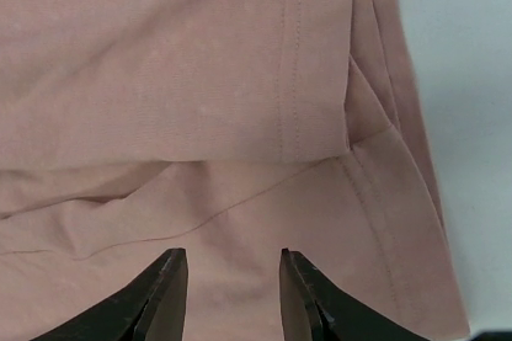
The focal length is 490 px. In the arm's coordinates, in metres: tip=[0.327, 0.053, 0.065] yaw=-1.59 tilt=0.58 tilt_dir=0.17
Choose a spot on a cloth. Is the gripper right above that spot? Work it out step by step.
Cloth: at (91, 86)
Going straight down, the gripper lands at: (251, 198)
Offset right in the image ≈ -0.068 m
Offset up in the image ≈ 0.048 m
Image right, in the arm's axes = (cos(yaw), sin(yaw)) = (cos(-1.59), sin(-1.59)) = (-0.019, -1.000)
Image up, in the arm's axes = (-sin(yaw), cos(yaw)) = (1.000, -0.019)
Move = offset right × image right + offset up × image up = -0.068 × (-0.019, -1.000) + 0.048 × (1.000, -0.019) = (0.049, 0.067) m
Goal = tip + move = (0.327, 0.053) + (0.049, 0.067) = (0.376, 0.120) m
Distance to move = √(0.049² + 0.067²) = 0.083 m
Lined up (within 0.02 m)? 0.083 ≥ 0.02, so no
